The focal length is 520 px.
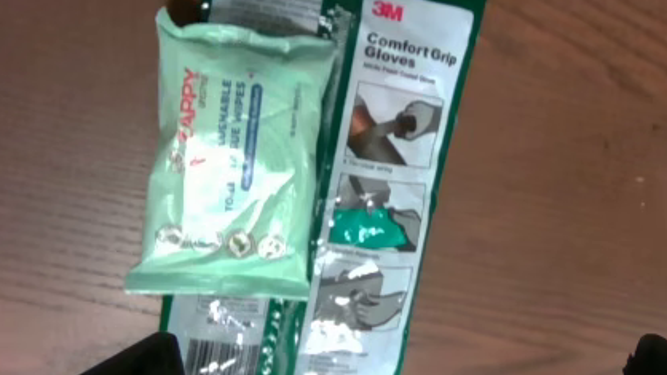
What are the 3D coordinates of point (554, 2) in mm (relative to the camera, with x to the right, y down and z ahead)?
(126, -106, 280)

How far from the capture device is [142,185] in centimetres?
27.1

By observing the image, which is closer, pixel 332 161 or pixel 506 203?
pixel 332 161

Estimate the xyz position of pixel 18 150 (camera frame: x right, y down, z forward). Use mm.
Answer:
(-144, -17, 259)

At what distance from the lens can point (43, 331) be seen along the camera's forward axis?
28.0 centimetres

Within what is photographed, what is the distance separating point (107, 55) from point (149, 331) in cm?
14.2

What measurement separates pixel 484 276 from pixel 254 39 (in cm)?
19.4

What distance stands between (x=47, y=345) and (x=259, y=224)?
0.129 meters

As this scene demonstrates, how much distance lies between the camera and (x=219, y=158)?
0.238 meters

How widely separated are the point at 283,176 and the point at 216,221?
37 millimetres

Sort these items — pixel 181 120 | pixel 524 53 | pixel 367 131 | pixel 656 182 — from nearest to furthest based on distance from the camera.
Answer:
1. pixel 181 120
2. pixel 367 131
3. pixel 524 53
4. pixel 656 182

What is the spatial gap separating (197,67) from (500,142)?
0.560ft

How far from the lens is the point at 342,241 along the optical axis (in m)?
0.275

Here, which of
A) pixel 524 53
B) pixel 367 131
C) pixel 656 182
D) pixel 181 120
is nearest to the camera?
pixel 181 120

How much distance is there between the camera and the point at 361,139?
0.865 feet

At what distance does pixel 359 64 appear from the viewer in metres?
0.256

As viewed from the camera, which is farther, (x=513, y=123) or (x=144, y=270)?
(x=513, y=123)

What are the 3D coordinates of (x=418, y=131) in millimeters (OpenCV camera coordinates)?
(45, -29, 269)

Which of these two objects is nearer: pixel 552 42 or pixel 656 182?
pixel 552 42

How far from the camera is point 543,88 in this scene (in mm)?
291

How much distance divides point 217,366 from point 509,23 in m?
0.245

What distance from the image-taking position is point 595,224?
319mm

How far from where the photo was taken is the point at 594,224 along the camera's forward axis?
12.57 inches
